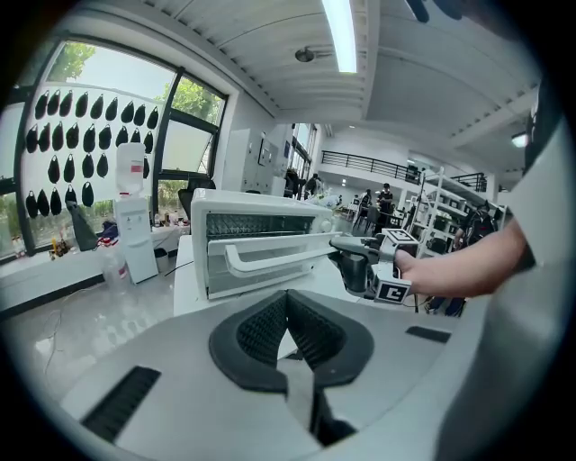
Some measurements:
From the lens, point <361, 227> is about 4.1 m away.
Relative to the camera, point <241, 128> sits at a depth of 2.0 m.
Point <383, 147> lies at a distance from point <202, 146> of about 6.0 m.
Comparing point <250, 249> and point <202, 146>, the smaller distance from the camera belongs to point <250, 249>.
